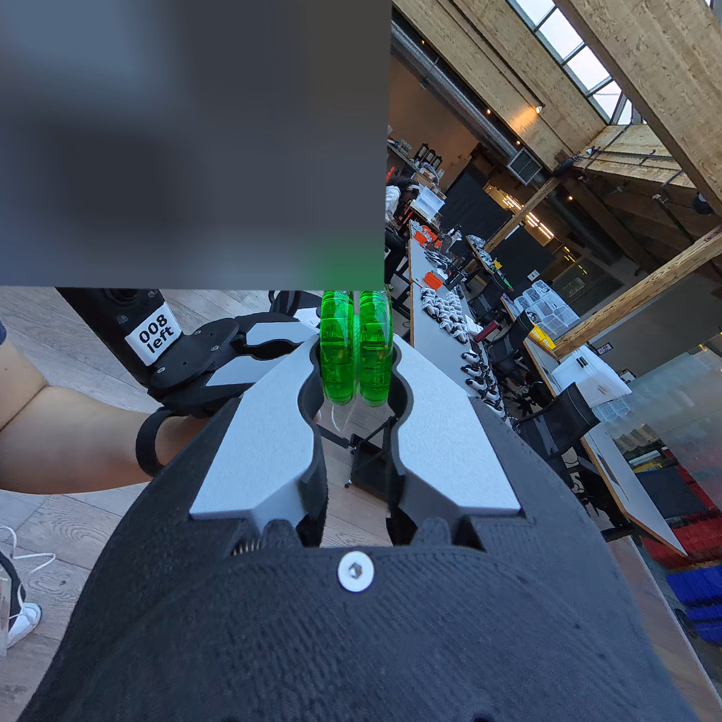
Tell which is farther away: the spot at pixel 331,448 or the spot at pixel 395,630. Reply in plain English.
It's the spot at pixel 331,448.
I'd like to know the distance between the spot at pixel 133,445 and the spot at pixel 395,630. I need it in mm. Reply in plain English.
297 mm
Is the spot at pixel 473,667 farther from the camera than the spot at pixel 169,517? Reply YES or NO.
NO
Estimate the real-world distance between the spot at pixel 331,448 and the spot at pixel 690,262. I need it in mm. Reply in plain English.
4602 mm or so.
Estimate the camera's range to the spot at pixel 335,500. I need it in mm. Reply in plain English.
1671 mm.
